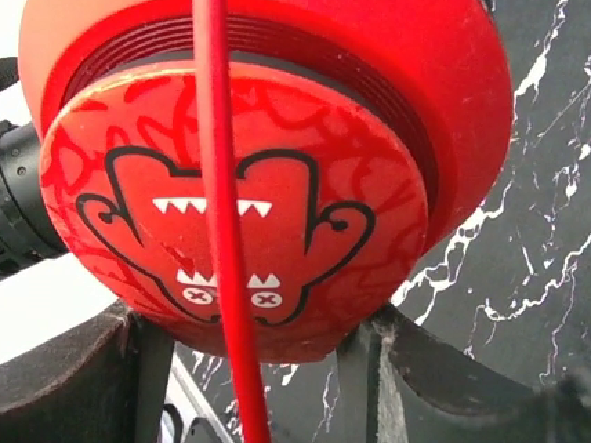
> Does the gap between the lens and the spot at pixel <162, 79> exceed 30 mm? Return a boolean.
True
> Guess how far the spot at pixel <546, 290> is from the lens.
321 mm
> What's the distance to the spot at pixel <115, 153> from the camera position?
83 mm
> Find the distance between the spot at pixel <562, 218> and the spot at pixel <546, 290>.
40 mm
> what's the real distance the spot at pixel <533, 284> to the spot at pixel <185, 24>
295 mm
